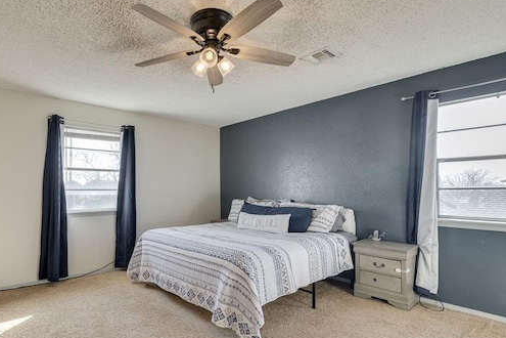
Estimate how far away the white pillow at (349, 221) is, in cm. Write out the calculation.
Edge pixels: (350, 208), (348, 232)
Real size: about 29.8 cm
Size in the image = sqrt((350 - 348)^2 + (232 - 208)^2) = 24 px
Focal length: about 280 px
Distance = focal length * real size / size in the image = 280 * 29.8 / 24 = 347.7 cm
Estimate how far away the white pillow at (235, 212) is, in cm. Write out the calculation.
Edge pixels: (239, 198), (233, 222)
Real size: about 38.9 cm
Size in the image = sqrt((239 - 233)^2 + (222 - 198)^2) = 25 px
Distance = focal length * real size / size in the image = 280 * 38.9 / 25 = 435.7 cm
